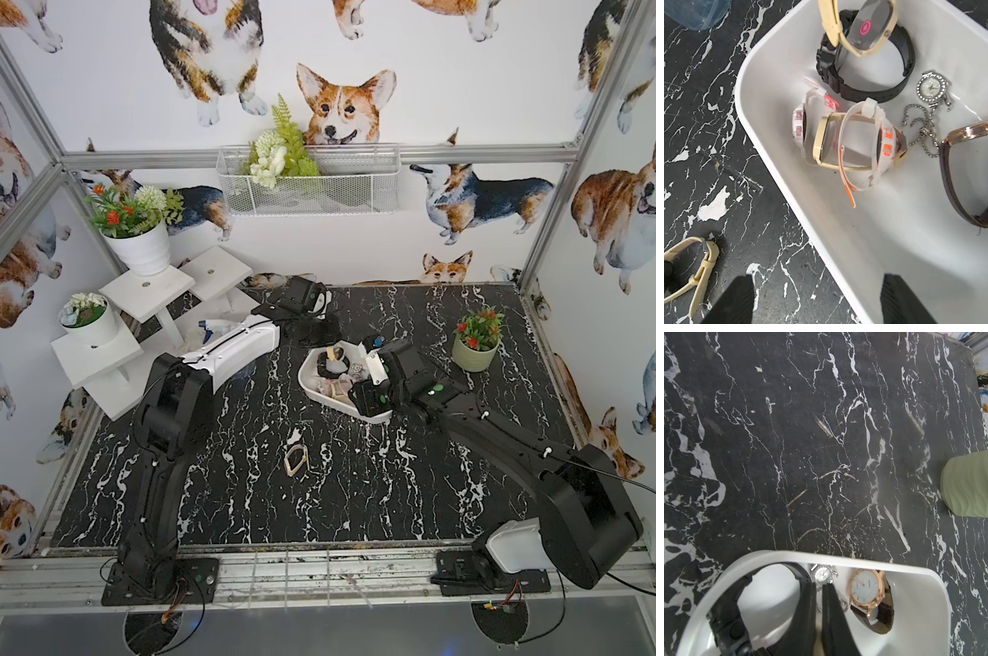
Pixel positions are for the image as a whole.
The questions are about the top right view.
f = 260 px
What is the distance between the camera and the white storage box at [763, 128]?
21.3 centimetres.
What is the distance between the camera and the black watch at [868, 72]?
25.1 centimetres.
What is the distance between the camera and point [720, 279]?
25.4 centimetres.
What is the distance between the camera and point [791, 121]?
25.3 centimetres.
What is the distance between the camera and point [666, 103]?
31.7 centimetres.
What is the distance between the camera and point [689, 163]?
29.0 centimetres.
